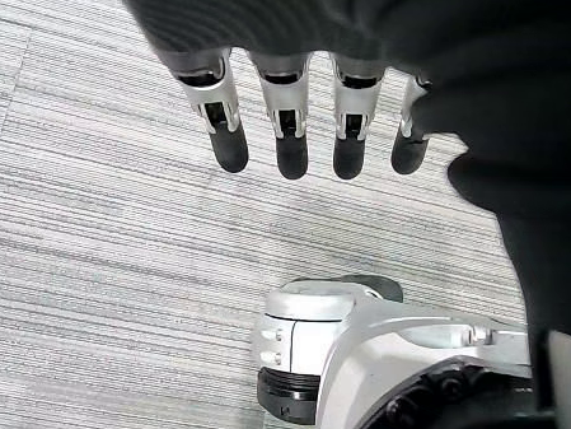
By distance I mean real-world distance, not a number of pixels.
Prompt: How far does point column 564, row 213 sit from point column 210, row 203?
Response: 586 mm

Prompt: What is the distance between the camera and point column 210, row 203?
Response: 622 mm

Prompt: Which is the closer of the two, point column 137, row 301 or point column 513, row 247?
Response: point column 513, row 247

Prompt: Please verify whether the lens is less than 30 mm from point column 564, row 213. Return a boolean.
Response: false

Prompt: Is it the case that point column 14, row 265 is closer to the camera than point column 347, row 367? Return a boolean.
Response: false

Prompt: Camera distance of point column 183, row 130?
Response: 635 mm

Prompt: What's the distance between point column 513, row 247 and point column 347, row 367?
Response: 157 mm

